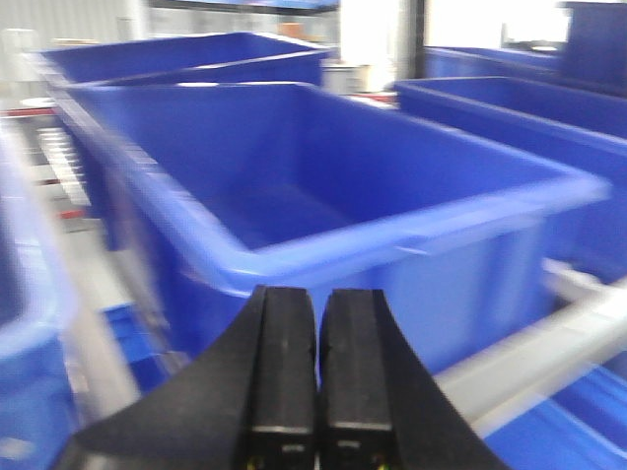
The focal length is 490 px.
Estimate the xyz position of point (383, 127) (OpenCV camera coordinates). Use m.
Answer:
(0.079, -0.123, 0.552)

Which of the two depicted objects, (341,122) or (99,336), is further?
(341,122)

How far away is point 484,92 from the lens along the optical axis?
739 millimetres

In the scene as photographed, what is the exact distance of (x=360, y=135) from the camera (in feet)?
1.971

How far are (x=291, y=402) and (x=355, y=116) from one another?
555 millimetres

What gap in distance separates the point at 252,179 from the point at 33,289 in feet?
1.663

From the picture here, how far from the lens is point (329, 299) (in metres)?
0.109

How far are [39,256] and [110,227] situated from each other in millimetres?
459

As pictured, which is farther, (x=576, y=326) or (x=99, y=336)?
(x=576, y=326)

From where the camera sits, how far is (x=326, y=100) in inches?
26.11

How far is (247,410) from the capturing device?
7.3 cm

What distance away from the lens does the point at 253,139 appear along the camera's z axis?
2.352 ft

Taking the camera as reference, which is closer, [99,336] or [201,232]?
[201,232]

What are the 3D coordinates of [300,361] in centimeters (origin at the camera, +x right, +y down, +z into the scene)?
(-0.2, 2.3, 9.1)

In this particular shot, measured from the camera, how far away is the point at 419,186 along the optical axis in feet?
1.874

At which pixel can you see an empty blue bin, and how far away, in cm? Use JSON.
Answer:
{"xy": [295, 195], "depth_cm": 73.9}

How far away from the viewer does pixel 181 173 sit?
68.9 cm

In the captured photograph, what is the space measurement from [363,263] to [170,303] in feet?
0.661
